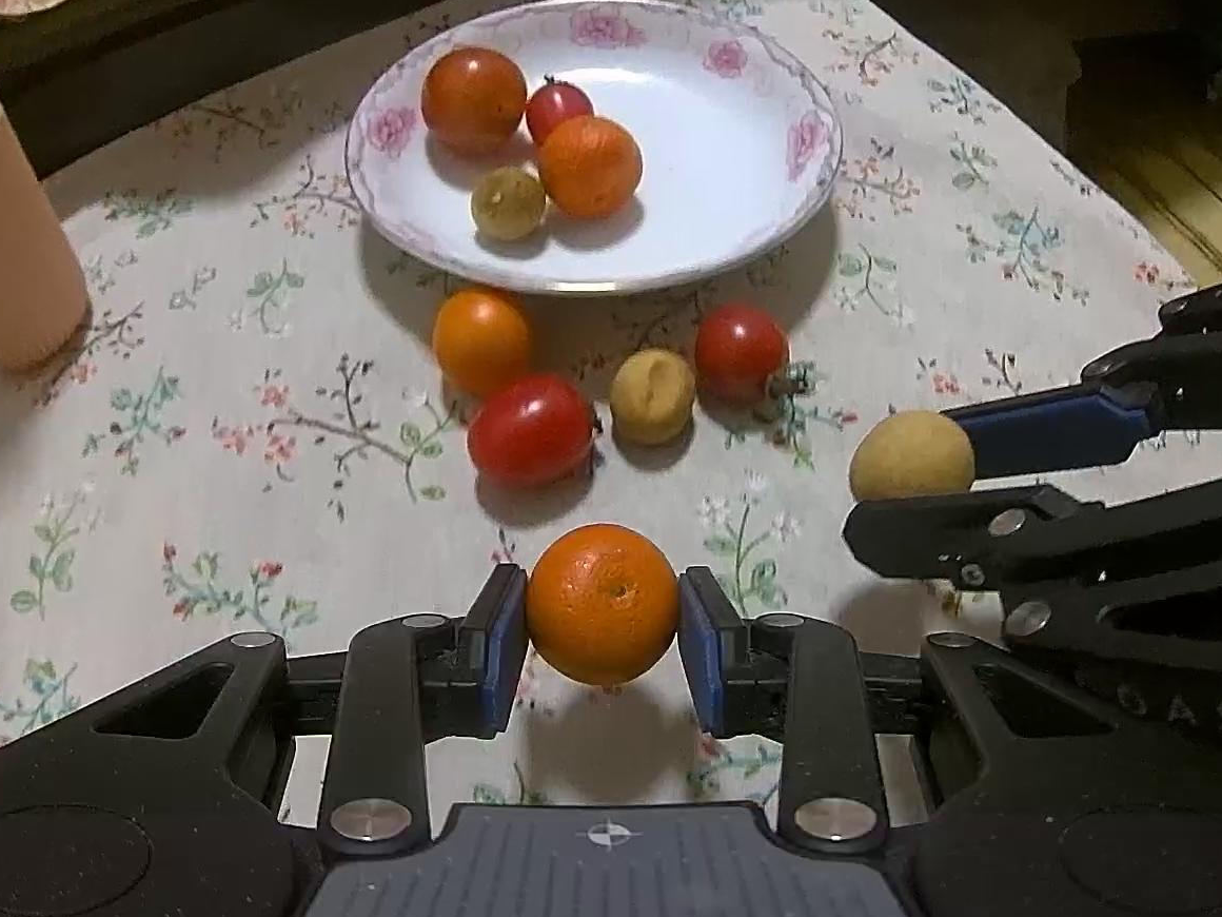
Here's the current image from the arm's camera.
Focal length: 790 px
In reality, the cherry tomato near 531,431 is 0.035m wide.
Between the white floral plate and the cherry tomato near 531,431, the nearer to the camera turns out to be the cherry tomato.
